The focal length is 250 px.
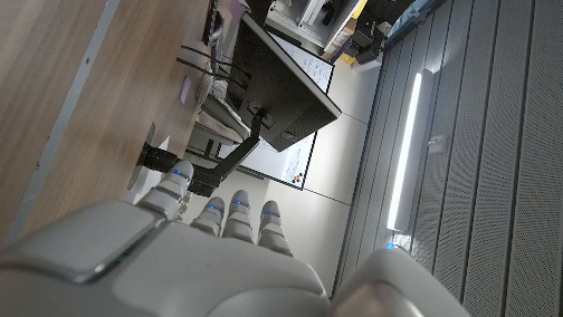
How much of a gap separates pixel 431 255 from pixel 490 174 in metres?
0.55

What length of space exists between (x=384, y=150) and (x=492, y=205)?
1.10m

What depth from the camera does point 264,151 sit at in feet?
7.06

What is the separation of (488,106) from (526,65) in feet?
0.79

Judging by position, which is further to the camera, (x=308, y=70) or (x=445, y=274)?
(x=308, y=70)

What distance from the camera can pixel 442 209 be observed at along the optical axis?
1.54 m

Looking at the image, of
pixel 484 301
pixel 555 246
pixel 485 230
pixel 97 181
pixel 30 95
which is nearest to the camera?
pixel 30 95

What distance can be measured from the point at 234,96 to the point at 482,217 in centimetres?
140.8

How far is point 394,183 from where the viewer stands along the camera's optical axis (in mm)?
1854

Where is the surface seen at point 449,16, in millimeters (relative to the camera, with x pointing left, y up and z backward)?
(-1390, 1077, -2090)

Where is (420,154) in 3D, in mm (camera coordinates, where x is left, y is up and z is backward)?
(-1071, 22, -1879)

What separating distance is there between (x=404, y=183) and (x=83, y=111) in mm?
1920

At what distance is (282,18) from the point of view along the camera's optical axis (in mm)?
2392

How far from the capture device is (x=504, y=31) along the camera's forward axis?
1.55 metres

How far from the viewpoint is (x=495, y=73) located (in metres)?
1.51

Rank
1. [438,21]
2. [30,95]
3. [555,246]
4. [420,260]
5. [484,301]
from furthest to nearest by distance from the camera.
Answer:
[438,21] → [420,260] → [484,301] → [555,246] → [30,95]

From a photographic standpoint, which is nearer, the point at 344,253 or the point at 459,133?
the point at 459,133

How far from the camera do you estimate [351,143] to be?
263.0 centimetres

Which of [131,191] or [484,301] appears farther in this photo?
[484,301]

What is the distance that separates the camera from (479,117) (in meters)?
1.51

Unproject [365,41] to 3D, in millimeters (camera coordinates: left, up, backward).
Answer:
(-816, 1028, -2444)

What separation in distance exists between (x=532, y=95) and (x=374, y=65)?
162.3 centimetres

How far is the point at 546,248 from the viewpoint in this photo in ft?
3.27
